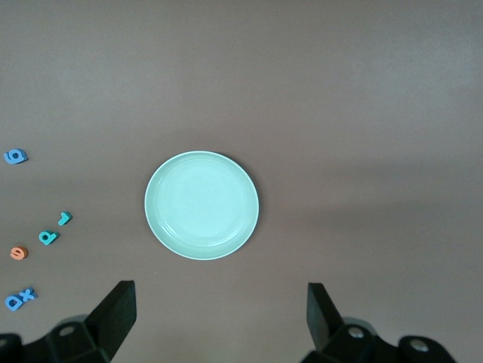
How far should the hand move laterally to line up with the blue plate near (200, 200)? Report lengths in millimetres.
63 millimetres left.
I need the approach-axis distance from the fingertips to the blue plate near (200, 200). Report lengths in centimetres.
36.4 centimetres.
